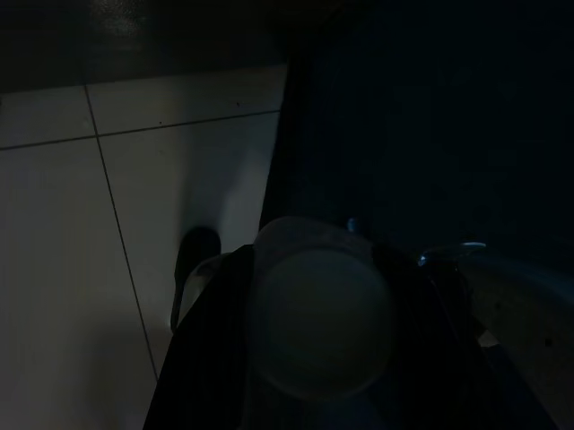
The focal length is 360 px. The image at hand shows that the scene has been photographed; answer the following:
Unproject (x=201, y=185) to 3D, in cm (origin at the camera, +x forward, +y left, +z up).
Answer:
(59.6, 14.3, 5.0)

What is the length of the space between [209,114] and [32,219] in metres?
0.319

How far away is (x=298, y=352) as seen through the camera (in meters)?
0.087

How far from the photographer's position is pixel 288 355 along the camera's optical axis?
8.7 centimetres

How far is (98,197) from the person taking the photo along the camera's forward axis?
559 mm

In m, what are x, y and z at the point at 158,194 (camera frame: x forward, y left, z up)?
(0.580, 0.209, 0.034)

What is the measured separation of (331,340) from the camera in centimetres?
8.8

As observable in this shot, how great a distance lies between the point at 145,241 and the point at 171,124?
194 mm

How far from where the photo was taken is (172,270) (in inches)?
24.19

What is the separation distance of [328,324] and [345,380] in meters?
0.013

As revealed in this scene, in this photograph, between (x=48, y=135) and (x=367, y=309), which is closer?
(x=367, y=309)

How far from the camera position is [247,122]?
605mm

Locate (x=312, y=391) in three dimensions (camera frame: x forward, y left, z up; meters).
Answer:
(0.085, -0.006, -0.042)

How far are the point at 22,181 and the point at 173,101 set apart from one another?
0.843 feet

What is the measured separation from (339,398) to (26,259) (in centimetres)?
64.1

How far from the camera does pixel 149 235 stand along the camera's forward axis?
586 millimetres

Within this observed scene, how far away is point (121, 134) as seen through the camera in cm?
55.5

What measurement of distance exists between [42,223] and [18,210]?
0.126 feet

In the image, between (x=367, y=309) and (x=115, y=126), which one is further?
(x=115, y=126)

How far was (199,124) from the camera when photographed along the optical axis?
0.581 meters
